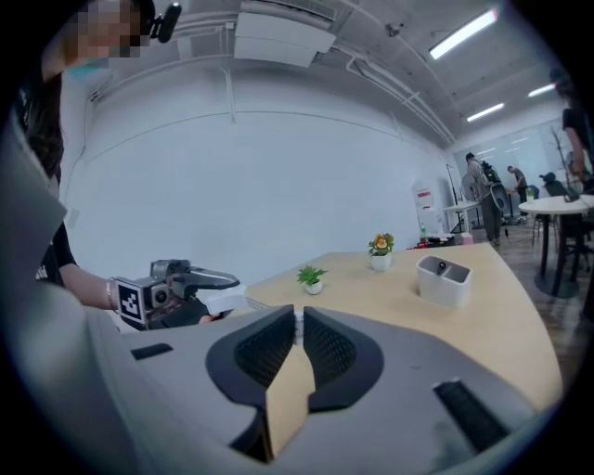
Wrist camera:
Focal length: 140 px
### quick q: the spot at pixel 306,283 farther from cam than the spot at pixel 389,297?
yes

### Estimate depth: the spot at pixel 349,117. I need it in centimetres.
149.5

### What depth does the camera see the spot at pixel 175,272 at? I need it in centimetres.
19.2

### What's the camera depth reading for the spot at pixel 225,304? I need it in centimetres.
16.2

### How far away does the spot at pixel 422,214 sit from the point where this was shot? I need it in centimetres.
174.5

